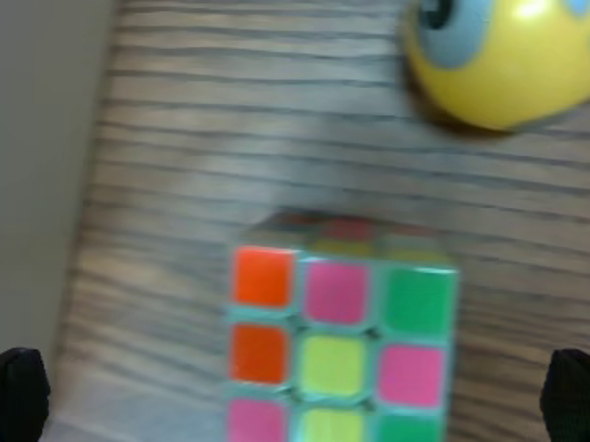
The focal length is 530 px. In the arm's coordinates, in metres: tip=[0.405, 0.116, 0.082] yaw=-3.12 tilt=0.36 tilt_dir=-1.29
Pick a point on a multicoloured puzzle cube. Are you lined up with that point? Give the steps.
Multicoloured puzzle cube: pixel (343, 285)
Where the gripper would land: (300, 316)
Gap right in the image ≈ 0.010 m
Gap up in the image ≈ 0.009 m
Image right, in the arm's axes = (cos(yaw), sin(yaw)) = (cos(-3.12), sin(-3.12)) = (-1.000, -0.022)
Image up, in the arm's axes = (-sin(yaw), cos(yaw)) = (0.022, -1.000)
Move = gap right × image right + gap up × image up = 0.010 × (-1.000, -0.022) + 0.009 × (0.022, -1.000) = (-0.010, -0.009) m
Target = tip + move = (0.405, 0.116) + (-0.010, -0.009) = (0.395, 0.107) m
Length of the move = √((-0.010)² + (-0.009)²) = 0.013 m
Lined up (within 0.02 m)? 0.013 < 0.02, so yes
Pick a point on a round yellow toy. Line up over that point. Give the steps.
Round yellow toy: pixel (524, 17)
Where the gripper would land: (300, 316)
Gap right in the image ≈ 0.051 m
Gap up in the image ≈ 0.072 m
Image right, in the arm's axes = (cos(yaw), sin(yaw)) = (cos(-3.12), sin(-3.12)) = (-1.000, -0.022)
Image up, in the arm's axes = (-sin(yaw), cos(yaw)) = (0.022, -1.000)
Move = gap right × image right + gap up × image up = 0.051 × (-1.000, -0.022) + 0.072 × (0.022, -1.000) = (-0.049, -0.073) m
Target = tip + move = (0.405, 0.116) + (-0.049, -0.073) = (0.356, 0.043) m
Length of the move = √((-0.049)² + (-0.073)²) = 0.088 m
Lined up before moving (within 0.02 m)? 0.088 ≥ 0.02, so no
